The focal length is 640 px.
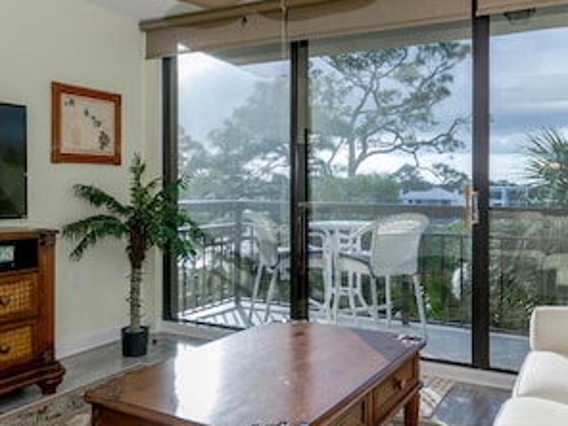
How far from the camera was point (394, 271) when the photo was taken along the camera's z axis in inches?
168

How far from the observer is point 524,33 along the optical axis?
152 inches

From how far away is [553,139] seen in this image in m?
3.76

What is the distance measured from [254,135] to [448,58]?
1467mm

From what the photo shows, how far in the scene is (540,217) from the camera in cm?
378

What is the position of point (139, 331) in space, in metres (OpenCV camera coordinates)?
(-1.03, 0.84, 4.42)

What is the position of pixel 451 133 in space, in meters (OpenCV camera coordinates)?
(1.02, -0.47, 4.05)

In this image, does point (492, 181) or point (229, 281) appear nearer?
point (492, 181)

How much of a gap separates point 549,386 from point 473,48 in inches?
93.6

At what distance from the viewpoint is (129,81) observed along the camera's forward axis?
16.5ft

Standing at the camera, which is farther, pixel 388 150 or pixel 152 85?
pixel 152 85

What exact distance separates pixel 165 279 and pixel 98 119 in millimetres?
1359

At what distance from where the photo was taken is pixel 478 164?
12.9 ft

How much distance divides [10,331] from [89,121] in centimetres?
180

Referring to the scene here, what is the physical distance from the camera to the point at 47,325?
11.9 ft

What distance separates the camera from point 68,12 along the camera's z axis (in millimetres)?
4479

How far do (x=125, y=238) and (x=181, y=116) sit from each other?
3.49ft

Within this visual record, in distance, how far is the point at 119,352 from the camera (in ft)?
14.8

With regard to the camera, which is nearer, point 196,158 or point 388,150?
point 388,150

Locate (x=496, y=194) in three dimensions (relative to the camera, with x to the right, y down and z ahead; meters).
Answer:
(1.26, -0.10, 3.90)

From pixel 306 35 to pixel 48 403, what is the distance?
112 inches
